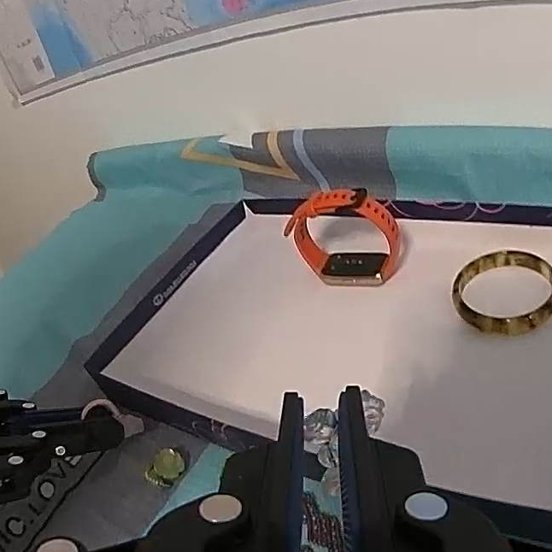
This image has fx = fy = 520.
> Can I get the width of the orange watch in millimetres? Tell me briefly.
Best guess: 69 mm.
